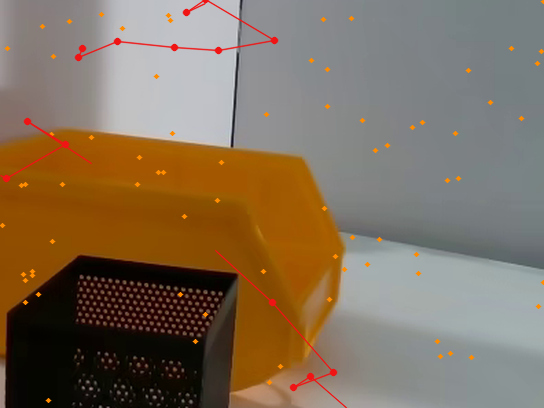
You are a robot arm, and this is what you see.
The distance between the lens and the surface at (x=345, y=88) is 84.0 cm.
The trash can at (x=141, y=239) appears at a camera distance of 45.6 cm.
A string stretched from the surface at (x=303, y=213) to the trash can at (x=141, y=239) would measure 14.4 cm.
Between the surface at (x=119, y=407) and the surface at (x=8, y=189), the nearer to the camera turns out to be the surface at (x=119, y=407).
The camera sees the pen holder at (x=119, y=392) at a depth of 30.0 cm.
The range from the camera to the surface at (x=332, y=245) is 56.5 cm.
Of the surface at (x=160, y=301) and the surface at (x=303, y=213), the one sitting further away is the surface at (x=303, y=213).
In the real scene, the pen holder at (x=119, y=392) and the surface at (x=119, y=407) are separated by 0.6 cm, point to point.
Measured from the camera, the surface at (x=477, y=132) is 80.8 cm away.
